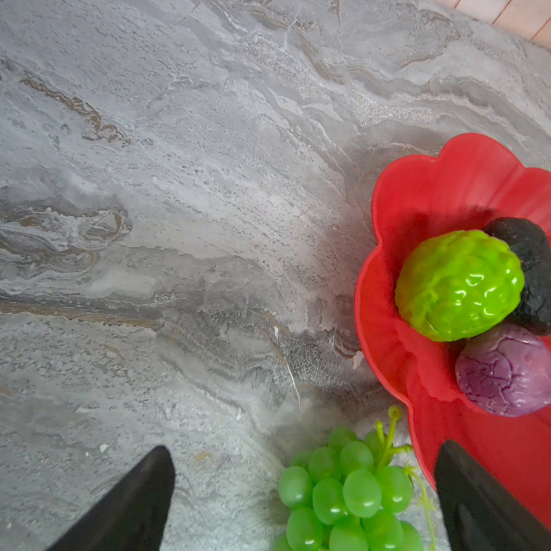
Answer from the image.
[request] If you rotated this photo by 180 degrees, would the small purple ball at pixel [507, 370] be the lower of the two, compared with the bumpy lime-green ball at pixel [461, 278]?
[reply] no
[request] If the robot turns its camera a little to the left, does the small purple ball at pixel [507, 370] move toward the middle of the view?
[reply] no
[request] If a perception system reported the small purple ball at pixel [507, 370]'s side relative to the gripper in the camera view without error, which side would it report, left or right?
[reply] right
